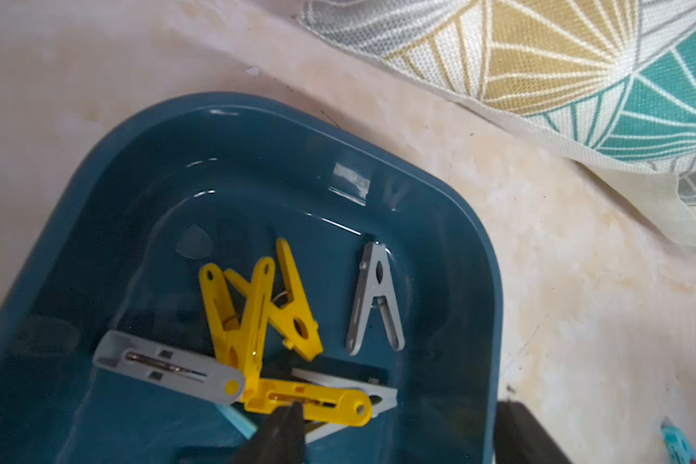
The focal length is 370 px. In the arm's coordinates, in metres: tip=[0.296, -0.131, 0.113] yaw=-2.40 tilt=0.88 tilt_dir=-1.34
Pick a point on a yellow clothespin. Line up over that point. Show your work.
Yellow clothespin: pixel (291, 319)
Where the gripper would land: (304, 382)
Offset right in the picture ~ -0.005 m
Offset up in the picture ~ 0.025 m
Picture right, in the arm's axes = (cos(yaw), sin(yaw)) = (cos(-2.40), sin(-2.40)) = (-0.737, -0.675)
Picture up, in the arm's axes = (-sin(yaw), cos(yaw)) = (0.675, -0.737)
Move = offset right * picture right + offset up * picture up = -0.005 * (-0.737, -0.675) + 0.025 * (0.675, -0.737) = (0.021, -0.015) m
New position = tip + move = (0.296, -0.131) + (0.021, -0.015) = (0.317, -0.146) m
Length of the move = sqrt(0.021**2 + (-0.015)**2) = 0.026 m
Lined up to begin with (within 0.02 m)? 0.026 >= 0.02, so no
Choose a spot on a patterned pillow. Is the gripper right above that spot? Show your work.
Patterned pillow: pixel (644, 26)
Where the gripper would land: (304, 382)
Offset right in the picture ~ 0.109 m
Offset up in the picture ~ 0.140 m
Picture right, in the arm's axes = (cos(yaw), sin(yaw)) = (cos(-2.40), sin(-2.40)) = (-0.737, -0.675)
Picture up, in the arm's axes = (-sin(yaw), cos(yaw)) = (0.675, -0.737)
Move = offset right * picture right + offset up * picture up = 0.109 * (-0.737, -0.675) + 0.140 * (0.675, -0.737) = (0.014, -0.177) m
New position = tip + move = (0.296, -0.131) + (0.014, -0.177) = (0.310, -0.308) m
Length of the move = sqrt(0.014**2 + (-0.177)**2) = 0.178 m
Lined up (within 0.02 m)? 0.178 >= 0.02, so no
